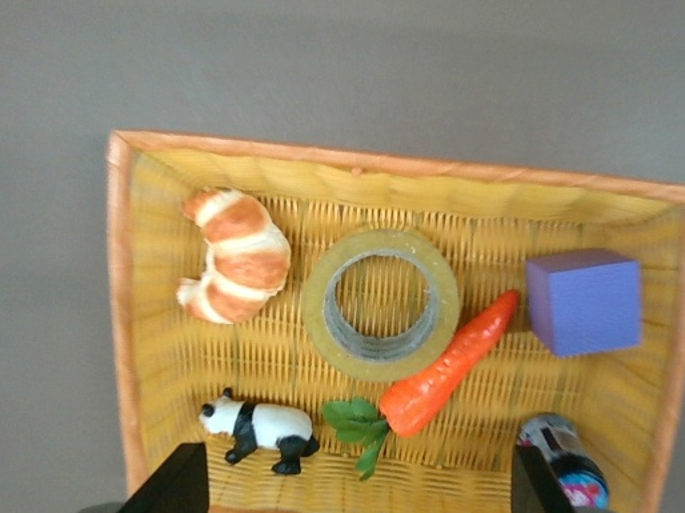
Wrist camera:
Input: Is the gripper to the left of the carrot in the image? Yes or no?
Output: Yes
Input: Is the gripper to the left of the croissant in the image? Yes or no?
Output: No
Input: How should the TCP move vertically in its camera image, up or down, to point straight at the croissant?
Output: Up
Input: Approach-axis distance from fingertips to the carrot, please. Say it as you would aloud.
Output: Twenty-three centimetres
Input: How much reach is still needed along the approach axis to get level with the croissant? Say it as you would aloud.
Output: Twenty centimetres
